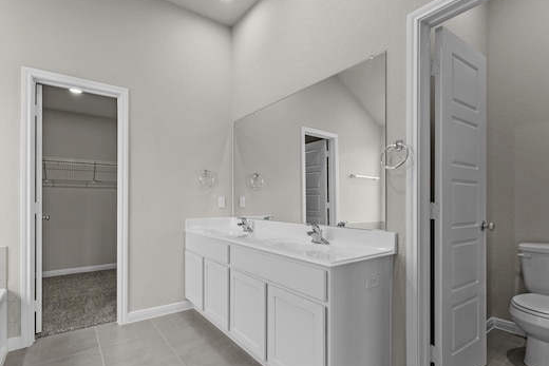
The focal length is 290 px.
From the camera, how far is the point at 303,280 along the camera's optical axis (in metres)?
1.54

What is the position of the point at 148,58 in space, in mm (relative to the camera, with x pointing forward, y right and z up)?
(2775, -1227, 1200)

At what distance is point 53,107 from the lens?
13.2ft

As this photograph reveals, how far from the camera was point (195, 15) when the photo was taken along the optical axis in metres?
3.09

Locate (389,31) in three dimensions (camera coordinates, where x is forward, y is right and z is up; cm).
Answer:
(183, 67, 90)

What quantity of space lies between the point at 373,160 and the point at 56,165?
14.5 ft

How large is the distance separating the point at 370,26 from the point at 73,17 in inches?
94.2

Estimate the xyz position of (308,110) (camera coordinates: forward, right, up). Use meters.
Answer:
(2.37, 0.26, 0.58)

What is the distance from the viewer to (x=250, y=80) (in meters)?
3.03

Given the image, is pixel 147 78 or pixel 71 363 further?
pixel 147 78

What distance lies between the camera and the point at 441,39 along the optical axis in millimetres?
1792

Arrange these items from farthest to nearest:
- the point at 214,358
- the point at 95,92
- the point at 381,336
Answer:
the point at 95,92 → the point at 214,358 → the point at 381,336

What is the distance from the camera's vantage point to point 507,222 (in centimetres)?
268

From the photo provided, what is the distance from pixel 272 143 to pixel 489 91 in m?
2.00

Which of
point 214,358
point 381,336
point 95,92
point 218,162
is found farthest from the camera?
point 218,162

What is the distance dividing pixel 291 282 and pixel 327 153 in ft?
3.32

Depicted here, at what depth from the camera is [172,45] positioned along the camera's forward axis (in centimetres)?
293

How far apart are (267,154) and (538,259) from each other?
2309 millimetres

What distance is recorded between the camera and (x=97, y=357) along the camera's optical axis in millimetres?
1975

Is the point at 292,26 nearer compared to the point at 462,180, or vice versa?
the point at 462,180

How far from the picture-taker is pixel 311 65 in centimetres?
235

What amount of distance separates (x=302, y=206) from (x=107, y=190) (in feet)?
12.0

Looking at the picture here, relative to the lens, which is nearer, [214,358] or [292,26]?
[214,358]
